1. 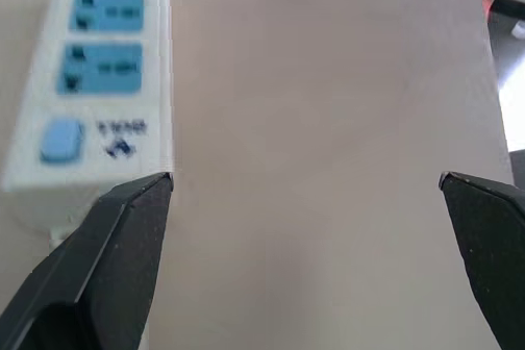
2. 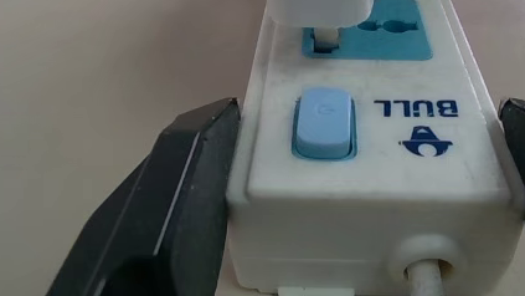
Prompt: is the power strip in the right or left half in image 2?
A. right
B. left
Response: A

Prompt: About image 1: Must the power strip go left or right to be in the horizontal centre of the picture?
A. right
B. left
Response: A

